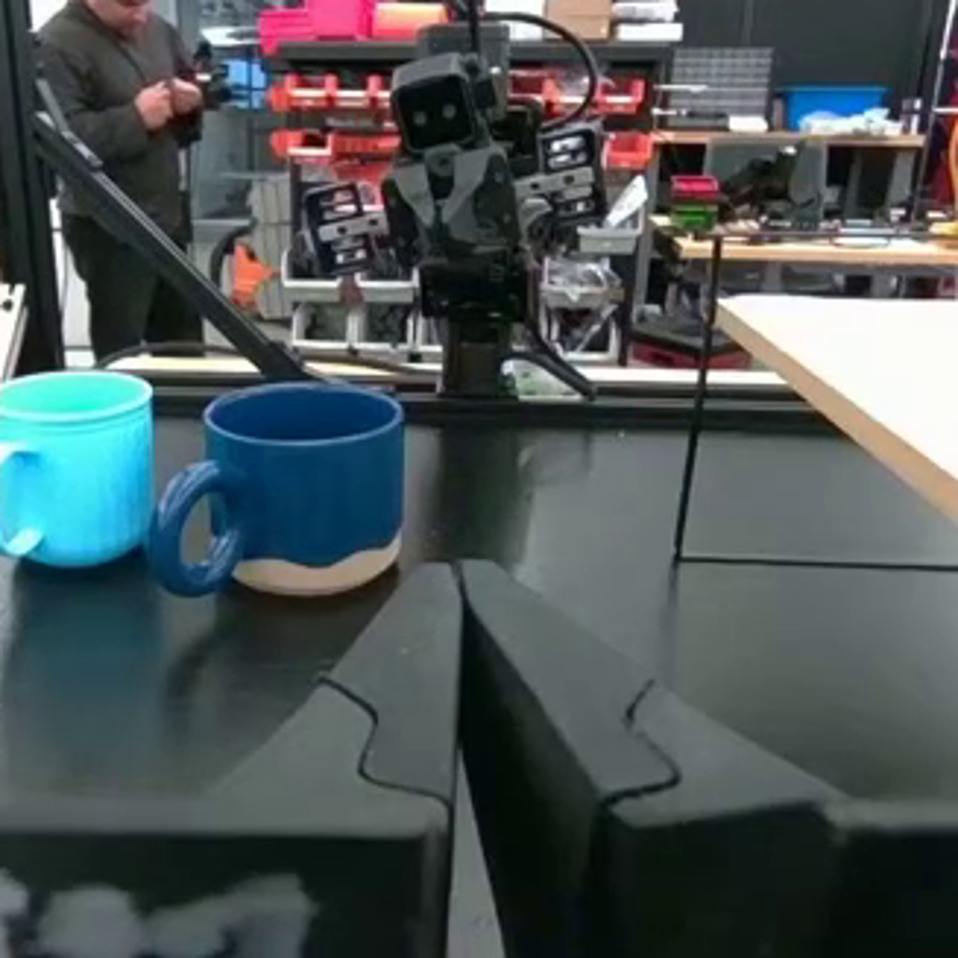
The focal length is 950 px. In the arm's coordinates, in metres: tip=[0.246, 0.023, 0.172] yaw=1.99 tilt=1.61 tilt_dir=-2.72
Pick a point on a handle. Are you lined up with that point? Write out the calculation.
Handle: pixel (209, 479)
Spot straight below the gripper: below the image
Gap right in the image ≈ -0.084 m
Gap up in the image ≈ 0.327 m
Image right, in the arm's axes = (cos(yaw), sin(yaw)) = (cos(1.99), sin(1.99)) = (-0.407, 0.913)
Image up, in the arm's axes = (-sin(yaw), cos(yaw)) = (-0.913, -0.407)
Move = gap right × image right + gap up × image up = -0.084 × (-0.407, 0.913) + 0.327 × (-0.913, -0.407) = (-0.264, -0.210) m
Target = tip + move = (0.246, 0.023) + (-0.264, -0.210) = (-0.018, -0.187) m
Length of the move = √((-0.264)² + (-0.210)²) = 0.337 m
Lined up (within 0.02 m)? 0.337 ≥ 0.02, so no
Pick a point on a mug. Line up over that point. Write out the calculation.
Mug: pixel (300, 476)
Spot straight below the gripper: below the image
Gap right in the image ≈ -0.042 m
Gap up in the image ≈ 0.337 m
Image right, in the arm's axes = (cos(yaw), sin(yaw)) = (cos(1.99), sin(1.99)) = (-0.407, 0.913)
Image up, in the arm's axes = (-sin(yaw), cos(yaw)) = (-0.913, -0.407)
Move = gap right × image right + gap up × image up = -0.042 × (-0.407, 0.913) + 0.337 × (-0.913, -0.407) = (-0.291, -0.176) m
Target = tip + move = (0.246, 0.023) + (-0.291, -0.176) = (-0.045, -0.153) m
Length of the move = √((-0.291)² + (-0.176)²) = 0.340 m
Lined up before the move (within 0.02 m)? 0.340 ≥ 0.02, so no
